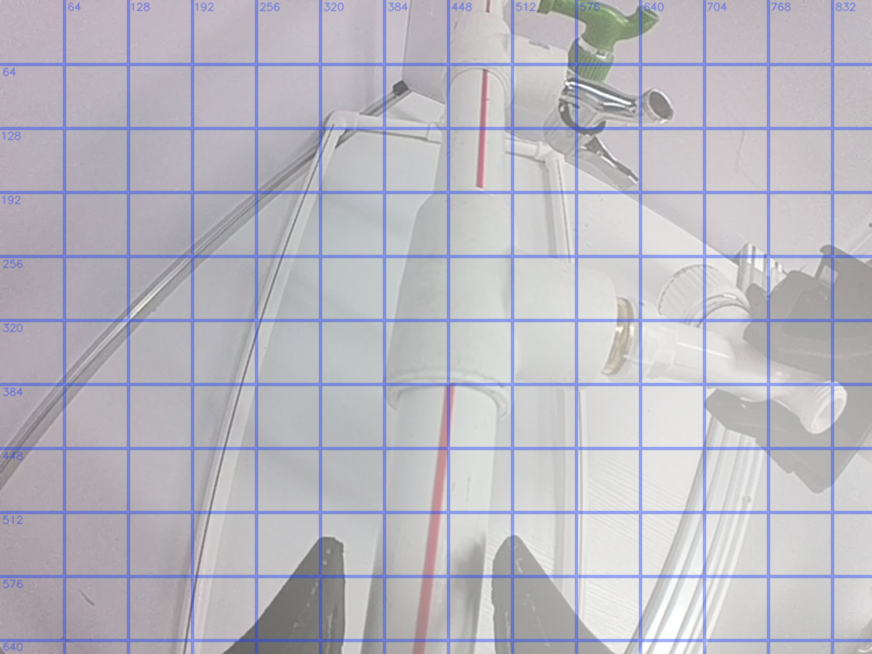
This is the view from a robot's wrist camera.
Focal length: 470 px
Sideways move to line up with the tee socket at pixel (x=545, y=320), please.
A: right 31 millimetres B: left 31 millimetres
A: right 31 millimetres
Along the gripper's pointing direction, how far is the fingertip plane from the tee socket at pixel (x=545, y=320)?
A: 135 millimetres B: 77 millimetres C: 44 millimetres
C: 44 millimetres
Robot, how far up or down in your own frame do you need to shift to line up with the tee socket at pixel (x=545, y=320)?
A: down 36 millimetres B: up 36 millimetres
B: up 36 millimetres
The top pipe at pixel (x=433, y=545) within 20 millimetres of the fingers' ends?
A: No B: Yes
B: Yes
